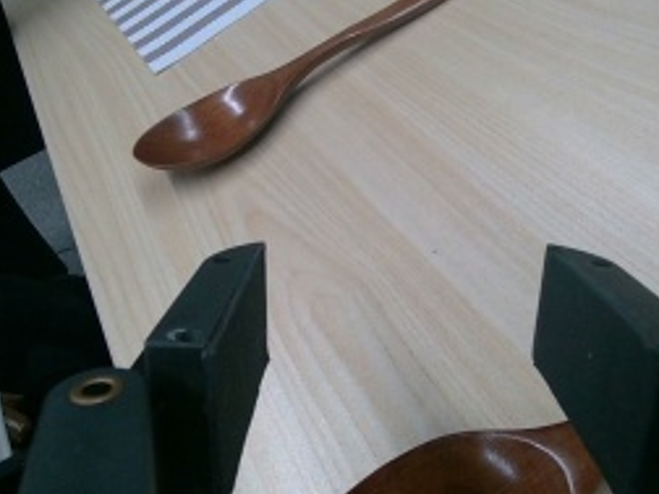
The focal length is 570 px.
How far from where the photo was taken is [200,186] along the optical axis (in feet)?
0.782

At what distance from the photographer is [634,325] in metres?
0.073

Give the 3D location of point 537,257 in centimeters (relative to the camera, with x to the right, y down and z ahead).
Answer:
(6.1, 0.3, 16.3)

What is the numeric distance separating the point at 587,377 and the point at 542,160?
11.4 cm

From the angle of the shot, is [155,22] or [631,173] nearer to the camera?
[631,173]

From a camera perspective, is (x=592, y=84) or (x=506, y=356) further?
(x=592, y=84)

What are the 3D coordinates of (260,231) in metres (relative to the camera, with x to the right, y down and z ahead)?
(-0.025, -0.006, 0.210)

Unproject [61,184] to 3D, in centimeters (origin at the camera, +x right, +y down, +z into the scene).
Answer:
(-12.9, -3.0, 27.8)

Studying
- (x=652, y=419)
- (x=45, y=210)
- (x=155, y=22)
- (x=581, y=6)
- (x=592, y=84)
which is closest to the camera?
(x=652, y=419)

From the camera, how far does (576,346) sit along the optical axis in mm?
88

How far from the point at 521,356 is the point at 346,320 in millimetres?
53

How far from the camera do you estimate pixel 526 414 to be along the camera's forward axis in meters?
0.140

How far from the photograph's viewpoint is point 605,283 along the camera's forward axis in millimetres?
83

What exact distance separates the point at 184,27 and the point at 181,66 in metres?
0.039

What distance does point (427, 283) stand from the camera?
0.564 feet

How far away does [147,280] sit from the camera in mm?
217

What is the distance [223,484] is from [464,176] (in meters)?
0.142

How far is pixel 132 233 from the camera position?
0.776ft

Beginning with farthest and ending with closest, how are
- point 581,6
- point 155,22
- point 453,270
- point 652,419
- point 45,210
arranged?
point 45,210 > point 155,22 > point 581,6 > point 453,270 > point 652,419

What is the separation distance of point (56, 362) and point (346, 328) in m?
0.216

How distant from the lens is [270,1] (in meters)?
0.308

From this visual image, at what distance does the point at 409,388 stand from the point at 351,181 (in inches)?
3.27

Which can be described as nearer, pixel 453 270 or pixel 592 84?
pixel 453 270
